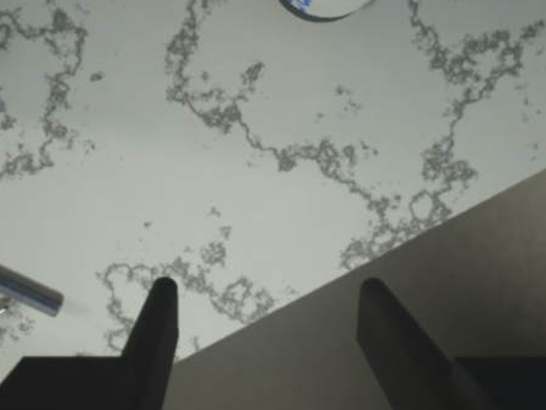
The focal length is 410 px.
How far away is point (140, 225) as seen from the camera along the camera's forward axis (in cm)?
20.4

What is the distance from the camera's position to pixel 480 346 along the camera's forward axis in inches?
47.76

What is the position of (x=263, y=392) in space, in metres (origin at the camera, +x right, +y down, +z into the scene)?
(-0.032, 0.543, 1.208)

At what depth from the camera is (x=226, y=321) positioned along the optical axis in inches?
8.72

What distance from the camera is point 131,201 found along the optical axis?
0.656ft

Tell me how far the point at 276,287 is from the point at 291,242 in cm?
2.6

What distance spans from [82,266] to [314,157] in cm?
13.2

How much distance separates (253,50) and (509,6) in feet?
0.38

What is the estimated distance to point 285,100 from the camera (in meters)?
0.19

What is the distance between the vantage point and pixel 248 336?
3.789ft

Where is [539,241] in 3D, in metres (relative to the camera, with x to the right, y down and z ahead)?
(0.696, 0.094, 1.136)

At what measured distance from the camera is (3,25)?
0.17 m

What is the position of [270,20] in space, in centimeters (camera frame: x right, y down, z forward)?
(-0.1, -8.3, 18.2)

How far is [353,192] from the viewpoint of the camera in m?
0.21

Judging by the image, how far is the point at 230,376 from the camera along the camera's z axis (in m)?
1.19
